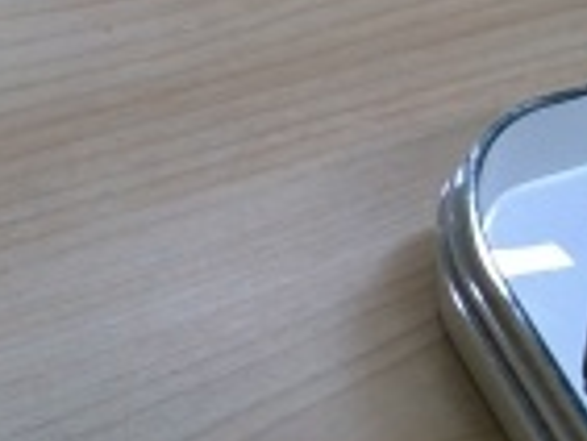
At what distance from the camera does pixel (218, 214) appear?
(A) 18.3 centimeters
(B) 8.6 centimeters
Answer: A
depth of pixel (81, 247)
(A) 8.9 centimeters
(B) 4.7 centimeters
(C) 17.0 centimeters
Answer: C
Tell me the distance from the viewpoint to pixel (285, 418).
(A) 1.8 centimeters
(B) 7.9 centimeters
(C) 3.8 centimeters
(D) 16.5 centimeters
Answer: D
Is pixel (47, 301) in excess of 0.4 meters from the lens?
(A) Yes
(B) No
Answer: B
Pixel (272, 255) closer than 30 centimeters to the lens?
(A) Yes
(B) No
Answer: A
